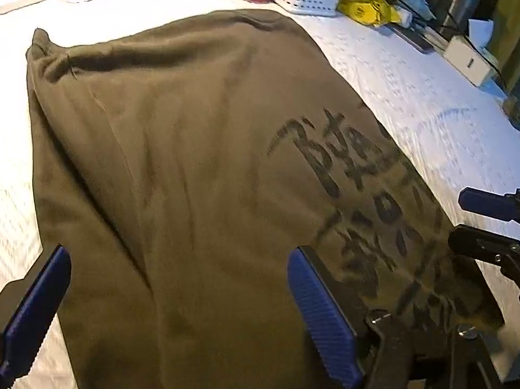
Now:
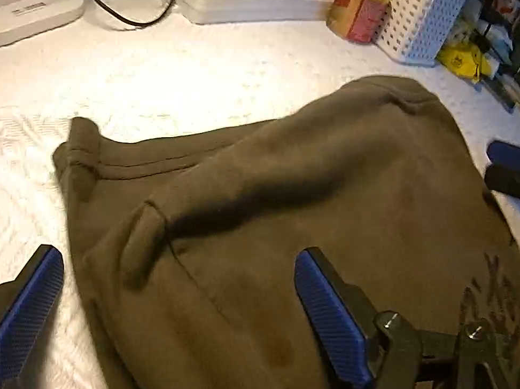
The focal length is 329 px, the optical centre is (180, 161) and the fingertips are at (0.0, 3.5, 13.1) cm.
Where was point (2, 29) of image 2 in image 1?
[0, 3]
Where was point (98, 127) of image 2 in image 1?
[49, 35]
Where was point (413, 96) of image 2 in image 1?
[267, 18]
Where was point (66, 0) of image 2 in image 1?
out of view
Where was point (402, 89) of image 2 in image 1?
[259, 15]
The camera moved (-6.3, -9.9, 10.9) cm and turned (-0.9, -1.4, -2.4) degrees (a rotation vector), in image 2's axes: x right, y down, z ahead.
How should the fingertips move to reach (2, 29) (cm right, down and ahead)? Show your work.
In image 1: (0, 3)
Lens distortion: too large to triangulate
Estimated depth ≈ 19.6 cm
Right of the camera ≈ -12.7 cm
Down from the camera ≈ -9.5 cm
Offset = (right, down, depth) - fingertips = (-12.7, -9.5, 19.6) - (0.0, 3.5, 13.1) = (-12.7, -13.0, 6.5) cm
If I closed now, would that point be between the fingertips? no
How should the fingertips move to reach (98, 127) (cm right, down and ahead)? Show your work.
In image 1: (49, 35)
Lens distortion: too large to triangulate
Estimated depth ≈ 14.9 cm
Right of the camera = (x - centre x) · depth / focal length = (98 - 180) · 14.9 / 329 = -3.7 cm
Down from the camera = (y - centre y) · depth / focal length = (127 - 161) · 14.9 / 329 = -1.5 cm
Offset = (right, down, depth) - fingertips = (-3.7, -1.5, 14.9) - (0.0, 3.5, 13.1) = (-3.7, -5.0, 1.8) cm
If I closed now, would that point be between the fingertips? no
